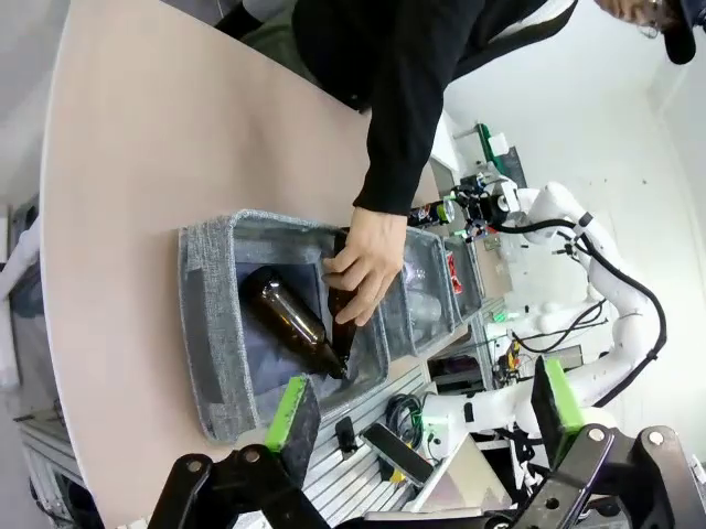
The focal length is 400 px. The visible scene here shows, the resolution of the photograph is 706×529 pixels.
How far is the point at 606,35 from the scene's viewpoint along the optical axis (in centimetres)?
219.9

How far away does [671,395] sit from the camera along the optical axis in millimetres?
2630

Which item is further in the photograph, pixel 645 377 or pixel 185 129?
pixel 645 377

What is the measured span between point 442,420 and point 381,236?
77.2 centimetres

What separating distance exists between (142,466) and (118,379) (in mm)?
83

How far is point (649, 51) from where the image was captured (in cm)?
222.0

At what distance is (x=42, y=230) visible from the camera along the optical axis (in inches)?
10.40

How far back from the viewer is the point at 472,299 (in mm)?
1168

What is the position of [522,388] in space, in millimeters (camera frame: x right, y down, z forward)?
(469, 328, 1014)

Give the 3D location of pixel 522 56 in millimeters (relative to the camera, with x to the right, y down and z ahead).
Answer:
(1264, -1603, 2519)

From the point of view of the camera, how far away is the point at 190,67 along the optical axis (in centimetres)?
45.0

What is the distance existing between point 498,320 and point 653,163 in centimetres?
215.9

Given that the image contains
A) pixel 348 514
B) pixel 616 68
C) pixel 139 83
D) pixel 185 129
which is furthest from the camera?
pixel 616 68

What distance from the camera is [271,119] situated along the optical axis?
1.928 feet

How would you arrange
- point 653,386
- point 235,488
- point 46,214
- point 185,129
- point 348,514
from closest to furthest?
point 235,488, point 46,214, point 185,129, point 348,514, point 653,386

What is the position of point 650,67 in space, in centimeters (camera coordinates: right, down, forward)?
(249.2, -170.4, 237.4)

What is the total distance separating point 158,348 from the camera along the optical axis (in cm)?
34.5

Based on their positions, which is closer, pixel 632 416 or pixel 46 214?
pixel 46 214

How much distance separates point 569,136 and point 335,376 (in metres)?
3.430

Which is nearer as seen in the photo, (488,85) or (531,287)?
(488,85)

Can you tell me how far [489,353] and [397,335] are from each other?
1.615m

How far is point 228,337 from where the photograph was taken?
1.110 ft

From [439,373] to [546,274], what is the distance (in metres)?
1.522
